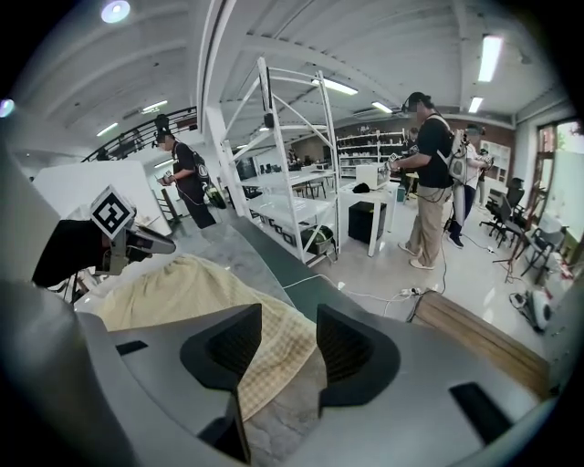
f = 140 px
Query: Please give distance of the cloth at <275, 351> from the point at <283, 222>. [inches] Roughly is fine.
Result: ~50 inches
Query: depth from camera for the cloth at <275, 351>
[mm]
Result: ~113 millimeters
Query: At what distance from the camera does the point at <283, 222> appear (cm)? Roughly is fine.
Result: ~136 centimeters
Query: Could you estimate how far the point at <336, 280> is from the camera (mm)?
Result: ~1346 millimeters
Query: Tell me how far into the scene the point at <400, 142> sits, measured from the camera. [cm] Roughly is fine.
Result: ~343 centimeters
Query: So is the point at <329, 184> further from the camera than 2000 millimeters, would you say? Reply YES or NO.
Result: YES
